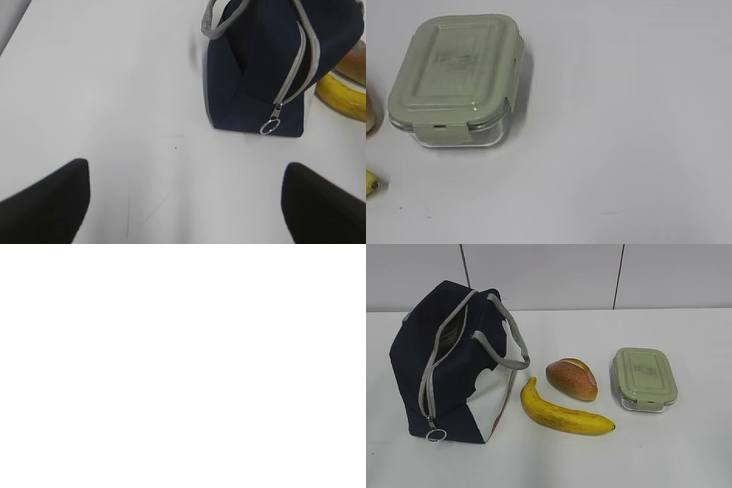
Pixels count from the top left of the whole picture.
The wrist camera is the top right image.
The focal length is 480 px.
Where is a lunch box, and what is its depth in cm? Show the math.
Position in the image: (454, 75)
Opposite edges: (400, 66), (517, 93)
Apparent span = √((517 - 400)² + (93 - 66)²) = 120 px
True span ≈ 10.7 cm
Depth = focal length × true span / apparent span = 480 × 10.7 / 120 = 42.8 cm
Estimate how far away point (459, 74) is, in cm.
41.9
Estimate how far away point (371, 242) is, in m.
0.40
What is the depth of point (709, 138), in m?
0.43
